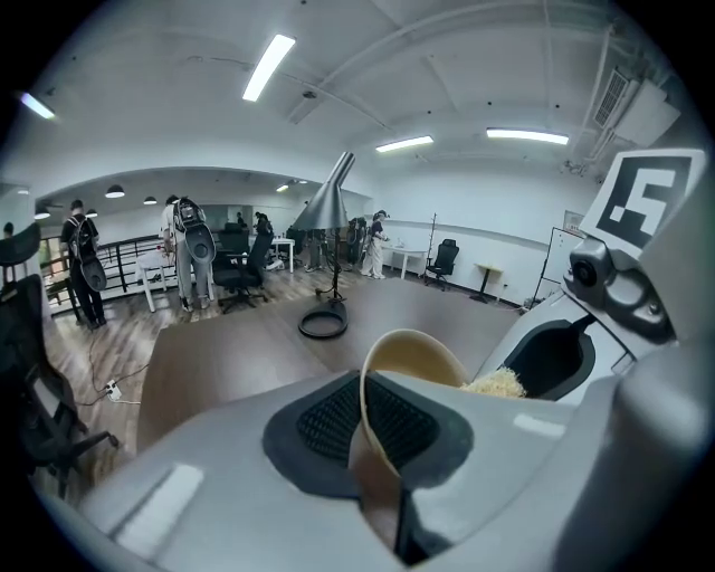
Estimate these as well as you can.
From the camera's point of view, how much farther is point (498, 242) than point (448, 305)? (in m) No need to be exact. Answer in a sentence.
The depth of point (498, 242) minus the depth of point (448, 305) comes out to 2.1 m.
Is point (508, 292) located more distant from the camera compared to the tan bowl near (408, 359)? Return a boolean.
true
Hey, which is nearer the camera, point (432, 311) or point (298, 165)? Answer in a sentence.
Between point (432, 311) and point (298, 165), the one closer to the camera is point (432, 311).
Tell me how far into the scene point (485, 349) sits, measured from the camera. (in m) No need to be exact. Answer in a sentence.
Point (485, 349) appears at a camera distance of 0.4 m.
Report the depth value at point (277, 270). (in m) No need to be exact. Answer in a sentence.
In camera coordinates, point (277, 270) has a depth of 3.8 m.
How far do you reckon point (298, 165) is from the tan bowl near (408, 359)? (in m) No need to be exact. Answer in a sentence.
Taking depth into account, point (298, 165) and the tan bowl near (408, 359) are 4.1 m apart.
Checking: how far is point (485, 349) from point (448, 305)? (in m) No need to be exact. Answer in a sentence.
Taking depth into account, point (485, 349) and point (448, 305) are 0.3 m apart.
